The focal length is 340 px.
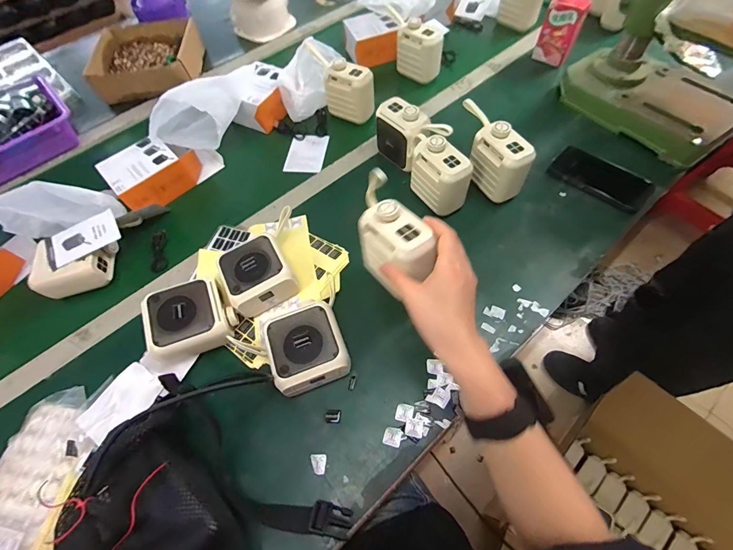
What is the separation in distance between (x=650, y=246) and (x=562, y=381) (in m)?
0.737

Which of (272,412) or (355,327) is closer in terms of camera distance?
(272,412)

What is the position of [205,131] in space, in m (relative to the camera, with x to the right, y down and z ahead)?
(-0.302, -0.268, 0.641)

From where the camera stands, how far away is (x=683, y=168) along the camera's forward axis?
21.64 inches

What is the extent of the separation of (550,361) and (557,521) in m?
0.969

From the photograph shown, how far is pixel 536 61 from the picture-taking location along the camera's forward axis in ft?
2.455

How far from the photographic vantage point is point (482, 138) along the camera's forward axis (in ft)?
1.686

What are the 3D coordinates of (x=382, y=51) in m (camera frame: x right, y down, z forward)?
(0.035, -0.490, 0.751)

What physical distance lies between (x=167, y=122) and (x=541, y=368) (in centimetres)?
124.2

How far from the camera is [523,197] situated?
55.7 centimetres

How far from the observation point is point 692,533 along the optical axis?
821 mm

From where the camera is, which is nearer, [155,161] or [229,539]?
[229,539]

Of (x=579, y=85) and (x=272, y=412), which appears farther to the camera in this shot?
(x=579, y=85)

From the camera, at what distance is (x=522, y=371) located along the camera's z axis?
1.208ft

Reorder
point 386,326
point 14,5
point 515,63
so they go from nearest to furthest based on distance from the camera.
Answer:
1. point 386,326
2. point 515,63
3. point 14,5

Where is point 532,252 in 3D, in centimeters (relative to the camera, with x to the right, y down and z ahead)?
(24.8, -3.4, 51.2)

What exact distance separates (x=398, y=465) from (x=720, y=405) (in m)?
1.234

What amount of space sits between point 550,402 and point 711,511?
1.319 feet

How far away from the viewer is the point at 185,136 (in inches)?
25.13

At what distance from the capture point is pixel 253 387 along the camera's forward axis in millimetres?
433

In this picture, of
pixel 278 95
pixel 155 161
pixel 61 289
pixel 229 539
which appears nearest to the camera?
pixel 229 539

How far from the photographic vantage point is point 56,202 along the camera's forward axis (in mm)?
554

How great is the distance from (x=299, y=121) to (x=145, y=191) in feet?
0.999
